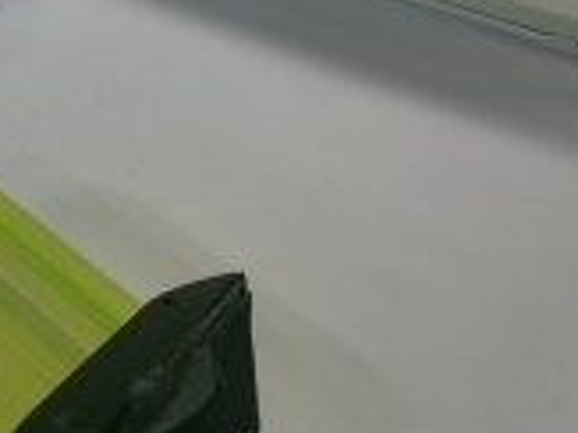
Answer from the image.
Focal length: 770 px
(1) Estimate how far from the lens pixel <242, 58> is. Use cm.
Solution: 30.9cm
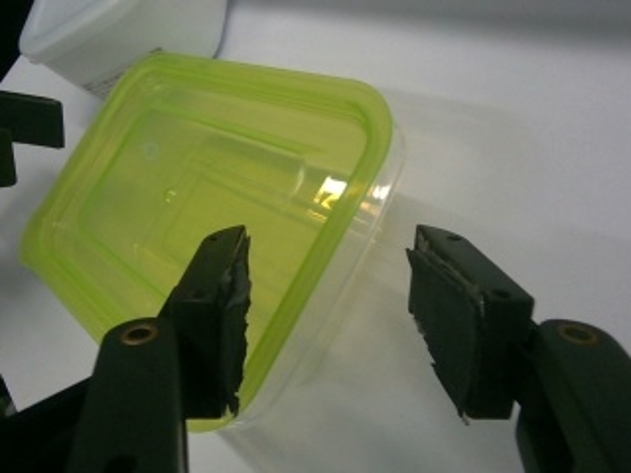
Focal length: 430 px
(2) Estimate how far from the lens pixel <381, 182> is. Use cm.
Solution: 17.1cm
